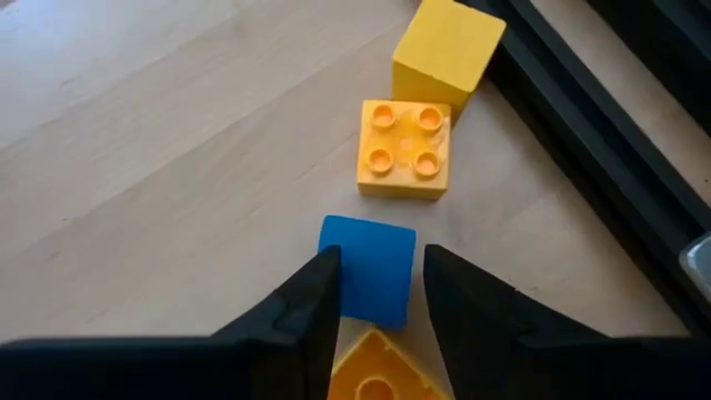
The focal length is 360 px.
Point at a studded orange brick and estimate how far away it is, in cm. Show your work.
Pixel: (404, 149)
Opposite edges: (401, 197), (407, 101)
Size in the image = √((407 - 401)² + (197 - 101)²) = 96 px
Actual size ≈ 3.5 cm
Distance = focal length · actual size / size in the image = 360 · 3.5 / 96 = 13.1 cm
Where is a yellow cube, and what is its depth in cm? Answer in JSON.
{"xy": [446, 52], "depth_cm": 12.4}
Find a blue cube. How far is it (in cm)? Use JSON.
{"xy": [369, 267], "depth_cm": 11.1}
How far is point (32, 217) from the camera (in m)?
0.16
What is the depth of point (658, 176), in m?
0.12
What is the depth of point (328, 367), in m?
0.08
